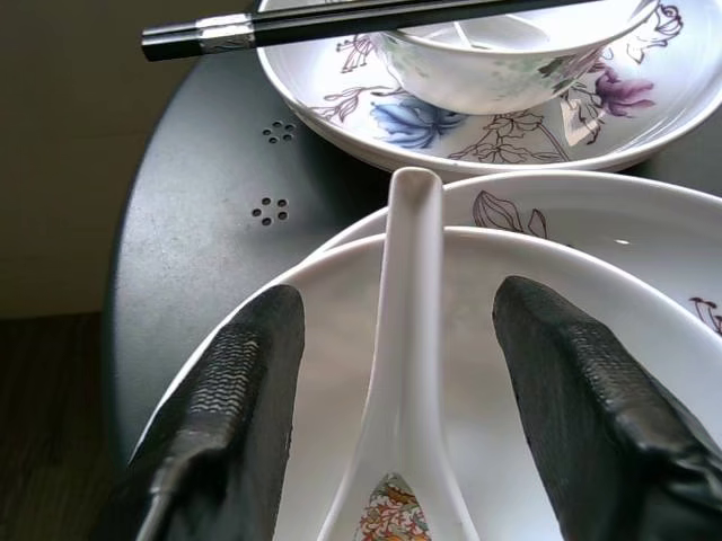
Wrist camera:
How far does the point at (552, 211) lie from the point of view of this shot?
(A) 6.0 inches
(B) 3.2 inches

A

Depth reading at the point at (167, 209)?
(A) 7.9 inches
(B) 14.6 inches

A

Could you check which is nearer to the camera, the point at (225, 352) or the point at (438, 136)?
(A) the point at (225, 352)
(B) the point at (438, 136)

A

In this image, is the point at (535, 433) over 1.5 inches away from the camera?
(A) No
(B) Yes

B

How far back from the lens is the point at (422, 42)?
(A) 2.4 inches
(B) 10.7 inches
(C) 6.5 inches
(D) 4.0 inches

C

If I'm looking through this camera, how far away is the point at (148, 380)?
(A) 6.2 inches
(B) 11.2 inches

A

